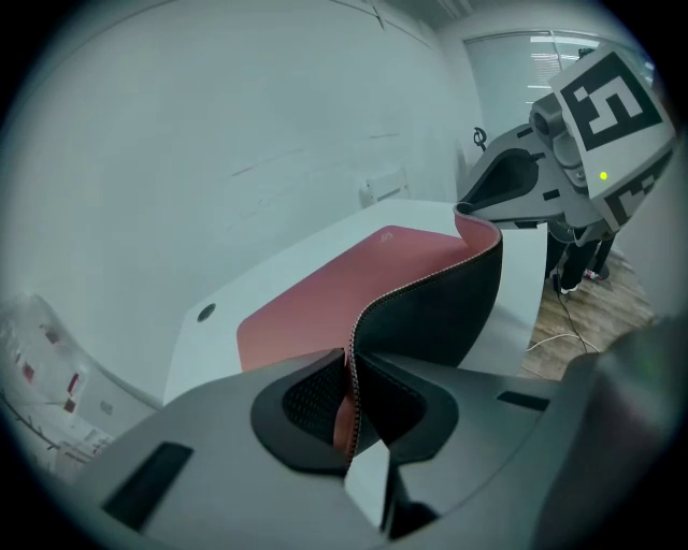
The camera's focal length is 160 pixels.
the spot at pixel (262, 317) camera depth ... 0.262 meters.
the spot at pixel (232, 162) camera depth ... 0.443 meters.
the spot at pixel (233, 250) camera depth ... 0.545 meters.
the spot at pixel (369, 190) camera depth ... 0.782 meters.
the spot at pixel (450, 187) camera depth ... 1.368 meters.
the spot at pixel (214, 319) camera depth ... 0.310 meters.
